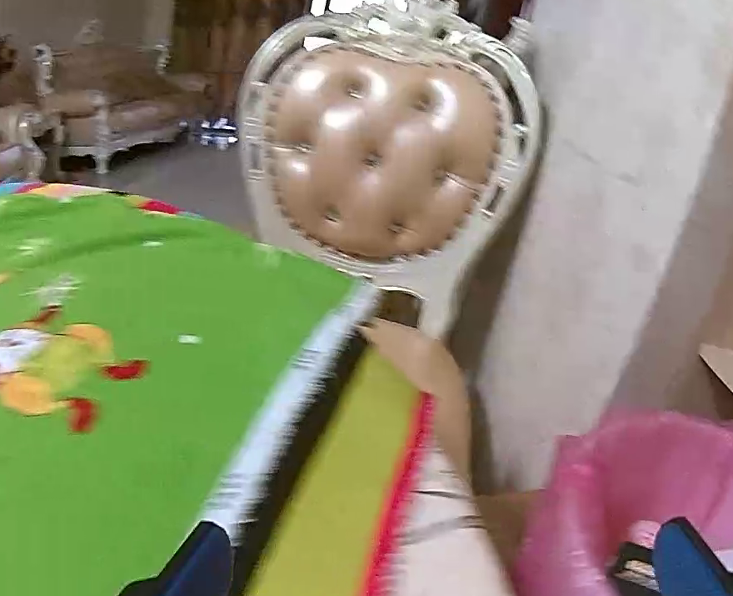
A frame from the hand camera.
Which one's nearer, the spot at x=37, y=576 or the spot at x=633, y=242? the spot at x=37, y=576
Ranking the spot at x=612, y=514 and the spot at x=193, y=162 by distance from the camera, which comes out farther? the spot at x=193, y=162
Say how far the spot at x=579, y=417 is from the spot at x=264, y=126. 72.5 centimeters
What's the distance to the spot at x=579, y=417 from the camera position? 51.9 centimeters
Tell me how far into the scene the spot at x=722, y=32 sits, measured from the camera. 32.4 centimeters
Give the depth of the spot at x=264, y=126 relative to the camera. 89.9 centimeters
